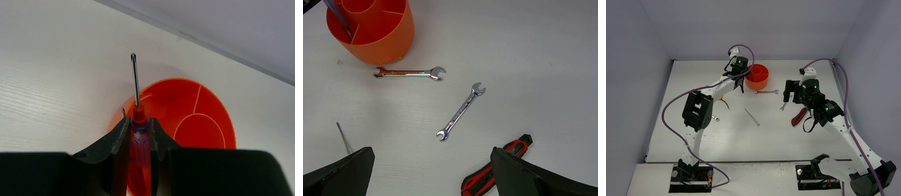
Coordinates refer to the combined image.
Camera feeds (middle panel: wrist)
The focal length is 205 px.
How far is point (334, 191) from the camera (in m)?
0.09
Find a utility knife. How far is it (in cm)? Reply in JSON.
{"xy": [480, 179], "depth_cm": 34.4}
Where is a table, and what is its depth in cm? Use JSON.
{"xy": [557, 62], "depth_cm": 38.4}
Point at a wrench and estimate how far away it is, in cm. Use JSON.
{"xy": [409, 72], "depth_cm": 41.7}
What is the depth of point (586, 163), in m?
0.34
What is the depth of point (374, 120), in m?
0.41
